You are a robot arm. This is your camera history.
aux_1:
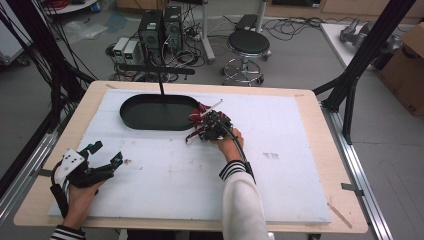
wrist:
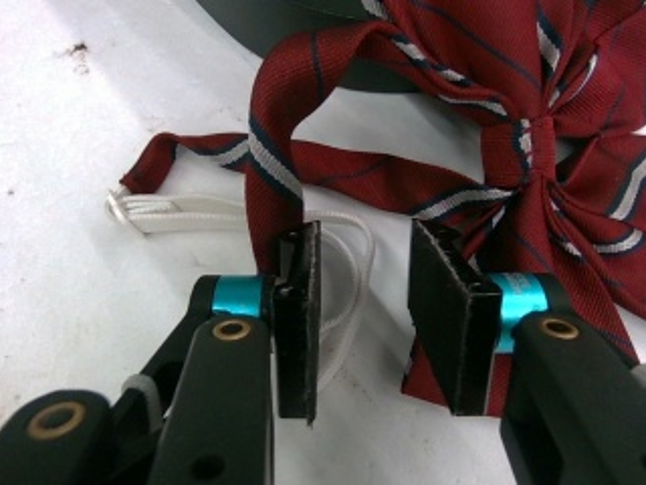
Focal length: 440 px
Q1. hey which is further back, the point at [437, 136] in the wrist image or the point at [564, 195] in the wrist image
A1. The point at [437, 136] in the wrist image

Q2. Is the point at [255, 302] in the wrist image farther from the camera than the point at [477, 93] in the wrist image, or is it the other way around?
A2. The point at [477, 93] in the wrist image

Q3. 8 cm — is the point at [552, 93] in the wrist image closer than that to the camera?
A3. No

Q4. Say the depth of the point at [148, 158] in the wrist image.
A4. 11.7 cm

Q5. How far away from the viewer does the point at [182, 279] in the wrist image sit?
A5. 12.0 cm

